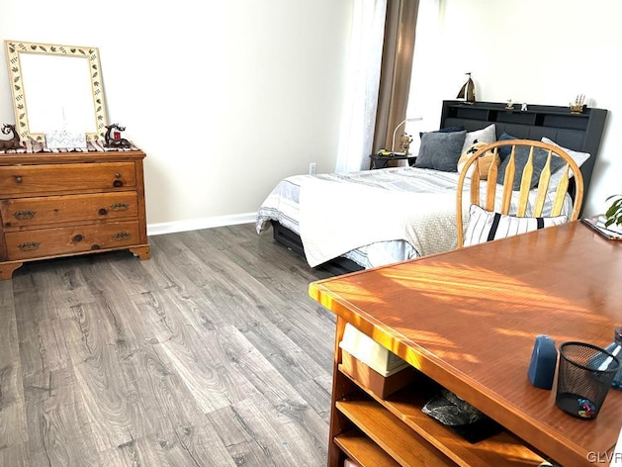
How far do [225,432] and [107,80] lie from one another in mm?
2842

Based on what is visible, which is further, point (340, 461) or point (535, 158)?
point (535, 158)

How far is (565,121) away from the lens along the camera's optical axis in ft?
11.7

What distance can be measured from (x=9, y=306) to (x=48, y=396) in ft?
3.22

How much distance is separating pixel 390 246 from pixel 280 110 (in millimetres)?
2278

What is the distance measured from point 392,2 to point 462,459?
4609 mm

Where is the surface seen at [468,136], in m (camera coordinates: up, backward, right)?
(0.87, -3.93, 1.40)

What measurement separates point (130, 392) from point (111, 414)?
0.14 meters

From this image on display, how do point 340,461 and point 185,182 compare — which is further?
point 185,182

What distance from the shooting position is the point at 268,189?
14.5 ft

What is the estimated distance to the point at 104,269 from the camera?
10.2 ft

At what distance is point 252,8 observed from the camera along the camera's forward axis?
3.85m

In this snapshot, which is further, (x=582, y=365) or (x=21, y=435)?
(x=21, y=435)

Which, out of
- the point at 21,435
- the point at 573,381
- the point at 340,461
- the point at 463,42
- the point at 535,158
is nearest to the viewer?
the point at 573,381

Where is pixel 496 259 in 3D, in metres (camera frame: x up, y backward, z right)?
(-0.08, -1.33, 0.56)

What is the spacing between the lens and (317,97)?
4.48 m

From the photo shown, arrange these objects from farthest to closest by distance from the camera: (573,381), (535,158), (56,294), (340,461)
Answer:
(535,158) → (56,294) → (340,461) → (573,381)

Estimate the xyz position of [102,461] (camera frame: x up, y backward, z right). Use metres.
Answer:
(-0.79, -1.52, -0.72)

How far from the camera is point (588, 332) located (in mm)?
940

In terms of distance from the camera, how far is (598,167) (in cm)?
346

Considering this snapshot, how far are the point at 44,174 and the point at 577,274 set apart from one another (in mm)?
2934

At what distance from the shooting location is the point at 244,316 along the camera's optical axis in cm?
256

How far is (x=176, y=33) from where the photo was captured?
11.7ft
